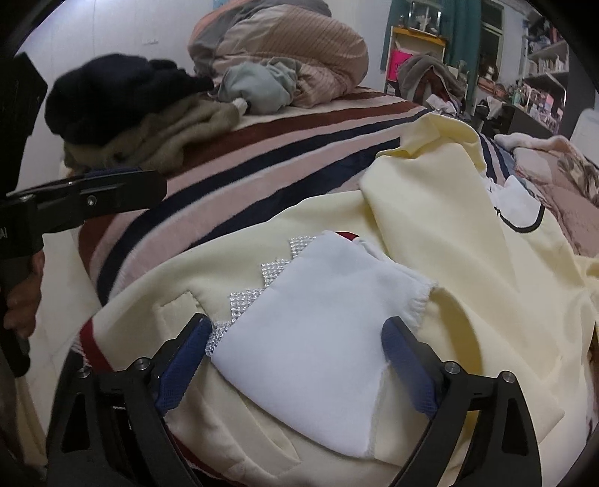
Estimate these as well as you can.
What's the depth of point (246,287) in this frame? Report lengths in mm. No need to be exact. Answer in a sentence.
It's 121 mm away.
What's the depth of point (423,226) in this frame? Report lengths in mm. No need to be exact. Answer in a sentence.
It's 150 mm away.
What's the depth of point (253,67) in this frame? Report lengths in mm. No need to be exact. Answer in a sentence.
It's 356 mm away.
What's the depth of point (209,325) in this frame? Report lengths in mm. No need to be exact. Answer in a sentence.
It's 104 mm away.
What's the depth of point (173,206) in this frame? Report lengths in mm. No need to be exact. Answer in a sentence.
It's 177 mm away.
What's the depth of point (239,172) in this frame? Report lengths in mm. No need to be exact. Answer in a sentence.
It's 221 mm away.
